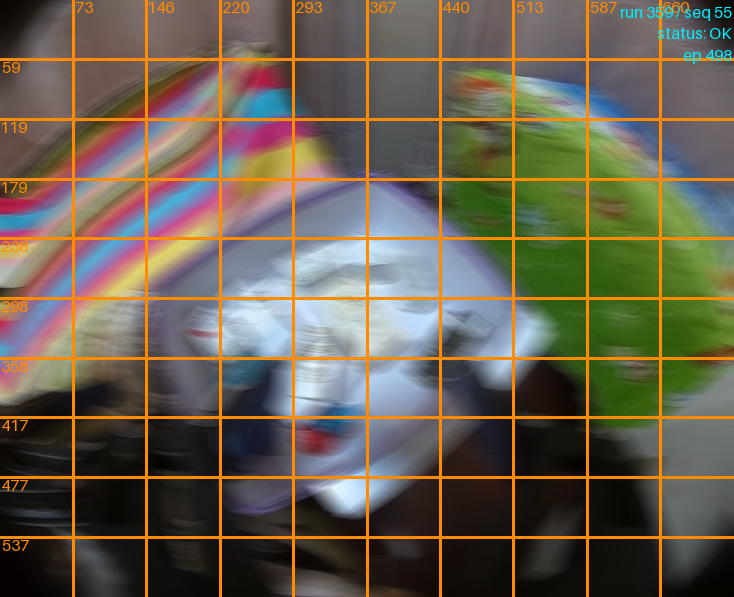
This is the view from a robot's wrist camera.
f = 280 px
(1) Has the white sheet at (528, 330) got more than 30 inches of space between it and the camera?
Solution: No.
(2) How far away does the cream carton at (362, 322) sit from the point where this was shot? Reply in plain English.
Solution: 11.2 inches from the camera.
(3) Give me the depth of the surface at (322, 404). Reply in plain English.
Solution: 10.2 inches or so.
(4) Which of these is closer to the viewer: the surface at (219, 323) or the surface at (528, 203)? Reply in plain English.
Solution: The surface at (219, 323) is closer.
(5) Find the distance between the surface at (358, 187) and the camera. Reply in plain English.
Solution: Maybe 12.9 inches.
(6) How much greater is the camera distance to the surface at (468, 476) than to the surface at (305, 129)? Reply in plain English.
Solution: Approximately 12.9 inches.
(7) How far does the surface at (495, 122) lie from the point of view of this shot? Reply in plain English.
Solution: I'd estimate 15.8 inches.
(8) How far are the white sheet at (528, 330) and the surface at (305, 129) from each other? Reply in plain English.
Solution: Roughly 15.8 inches in a straight line.
